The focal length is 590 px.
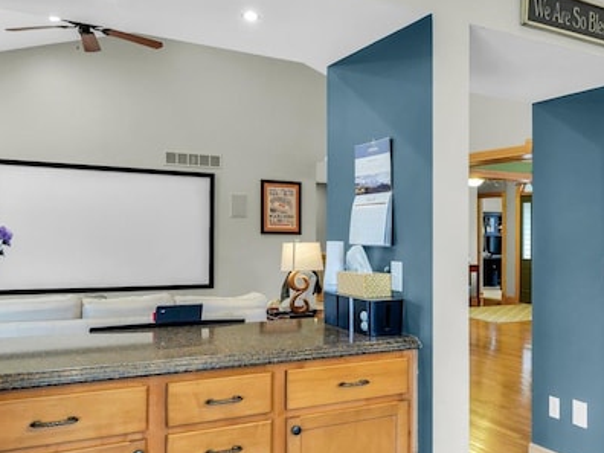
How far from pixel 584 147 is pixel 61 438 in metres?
2.84

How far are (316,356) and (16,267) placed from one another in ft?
20.3

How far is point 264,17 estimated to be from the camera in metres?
2.31

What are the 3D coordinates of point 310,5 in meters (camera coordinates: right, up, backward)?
(0.04, 0.81, -2.18)

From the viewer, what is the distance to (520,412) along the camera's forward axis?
434 centimetres

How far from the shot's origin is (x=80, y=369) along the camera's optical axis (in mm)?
1745

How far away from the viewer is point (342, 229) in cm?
282

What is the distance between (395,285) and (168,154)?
6.03 m

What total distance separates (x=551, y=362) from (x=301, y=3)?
2.46 metres

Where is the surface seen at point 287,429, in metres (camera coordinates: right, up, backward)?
(-0.05, -0.69, -2.00)

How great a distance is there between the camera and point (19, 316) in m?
4.44

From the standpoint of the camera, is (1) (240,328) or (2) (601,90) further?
(2) (601,90)

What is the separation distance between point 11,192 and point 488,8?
21.1 ft

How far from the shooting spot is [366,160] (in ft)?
8.50

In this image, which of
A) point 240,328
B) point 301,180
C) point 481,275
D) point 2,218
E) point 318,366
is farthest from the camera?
point 481,275

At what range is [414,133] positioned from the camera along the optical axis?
90.8 inches

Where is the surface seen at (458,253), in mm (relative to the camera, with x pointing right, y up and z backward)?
(614, -108, -2245)

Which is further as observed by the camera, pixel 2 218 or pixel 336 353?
pixel 2 218

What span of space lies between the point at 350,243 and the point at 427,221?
58 centimetres

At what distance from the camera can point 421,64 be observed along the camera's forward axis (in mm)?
2260

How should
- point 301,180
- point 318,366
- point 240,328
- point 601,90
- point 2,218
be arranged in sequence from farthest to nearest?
point 301,180, point 2,218, point 601,90, point 240,328, point 318,366

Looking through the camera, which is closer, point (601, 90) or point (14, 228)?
point (601, 90)

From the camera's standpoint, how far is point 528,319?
8.98m
